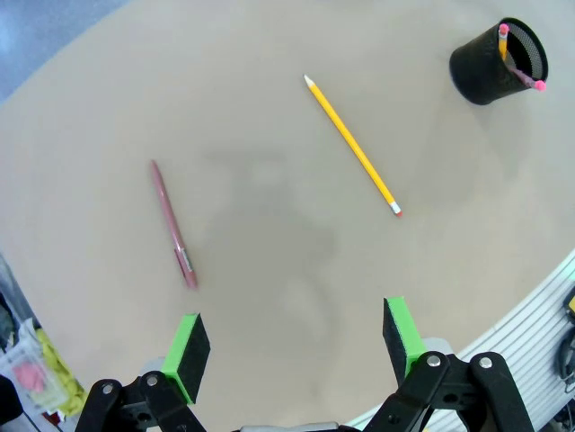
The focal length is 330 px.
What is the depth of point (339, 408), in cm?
37.6
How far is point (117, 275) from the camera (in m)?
0.338
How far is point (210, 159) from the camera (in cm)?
33.3
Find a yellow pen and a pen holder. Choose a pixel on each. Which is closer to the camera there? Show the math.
Yellow pen: at (314, 89), depth ~ 32.8 cm
Pen holder: at (482, 76), depth ~ 29.2 cm
Compare the depths: 29.2 < 32.8
Closer: pen holder
